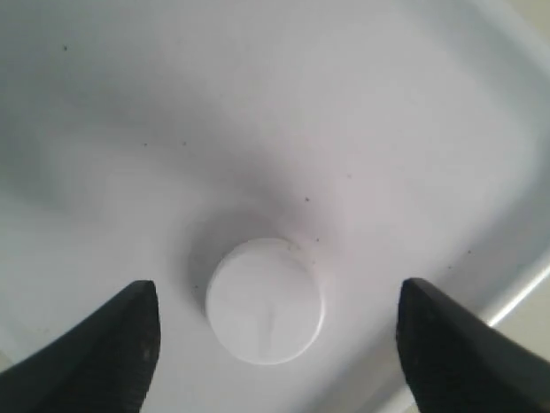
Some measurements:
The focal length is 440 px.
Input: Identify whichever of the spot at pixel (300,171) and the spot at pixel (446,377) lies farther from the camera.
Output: The spot at pixel (300,171)
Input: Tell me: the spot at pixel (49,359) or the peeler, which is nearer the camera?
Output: Can't see any peeler
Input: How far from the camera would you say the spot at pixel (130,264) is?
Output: 15.9 cm
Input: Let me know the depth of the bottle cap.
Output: 15.6 cm
